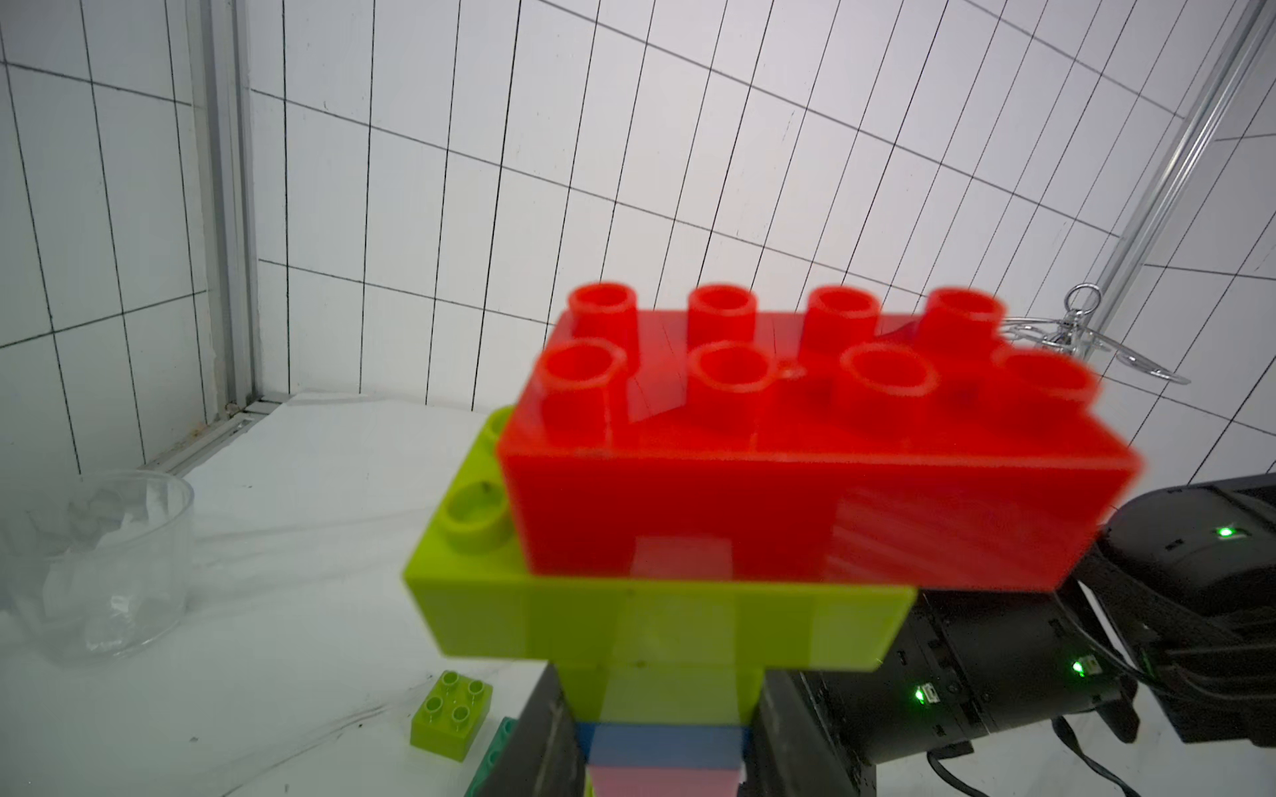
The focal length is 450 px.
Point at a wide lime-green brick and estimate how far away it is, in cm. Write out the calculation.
Location: (449, 715)
Edges: (424, 701), (478, 728)
Span in pixels = √((478 - 424)² + (728 - 701)²) = 60 px
Real span ≈ 3.2 cm
Distance from the camera = focal length × real span / span in pixels = 450 × 3.2 / 60 = 24.0 cm
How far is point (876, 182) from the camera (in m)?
0.606
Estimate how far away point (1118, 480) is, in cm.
4.6
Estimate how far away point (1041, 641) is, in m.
0.170
